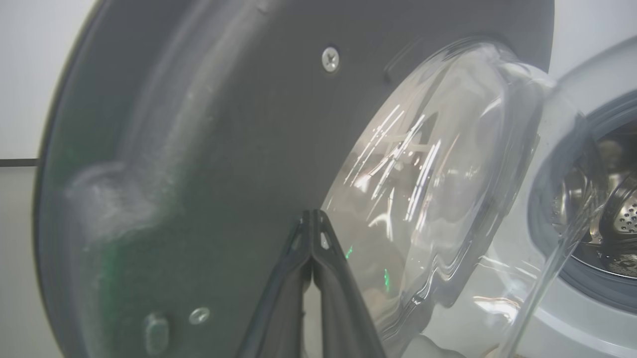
Estimate depth: the point at (564, 287). A rough figure will do. Tell me briefly.
Close to 36 centimeters.
Which has the lower depth value, the point at (585, 29) or the point at (562, 285)? Answer in a sentence.
That would be the point at (585, 29).
What distance is there between the point at (585, 29) and the point at (564, 287)? A rough figure will do. Answer in a sentence.
The distance is about 36 centimeters.
